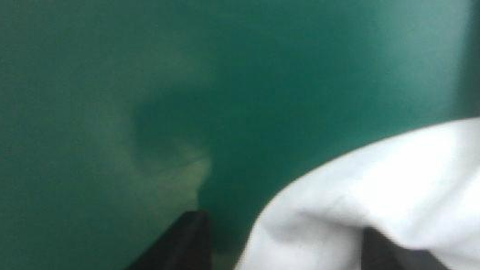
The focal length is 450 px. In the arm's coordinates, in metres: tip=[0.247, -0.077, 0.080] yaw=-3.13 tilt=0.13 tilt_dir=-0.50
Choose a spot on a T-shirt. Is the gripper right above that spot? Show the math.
T-shirt: pixel (317, 261)
Where the gripper would land: (292, 239)
Error right in the image: about 0.006 m
Error up in the image: about -0.006 m
Image right, in the arm's axes = (cos(yaw), sin(yaw)) = (cos(-3.13), sin(-3.13)) = (-1.000, -0.012)
Image up, in the arm's axes = (-sin(yaw), cos(yaw)) = (0.012, -1.000)
Move = error right * image right + error up * image up = 0.006 * (-1.000, -0.012) + (-0.006) * (0.012, -1.000) = (-0.006, 0.006) m
New position = tip + move = (0.247, -0.077) + (-0.006, 0.006) = (0.241, -0.071) m
Length of the move = sqrt((-0.006)^2 + 0.006^2) = 0.008 m
Lined up (within 0.02 m)? 0.008 < 0.02, so yes
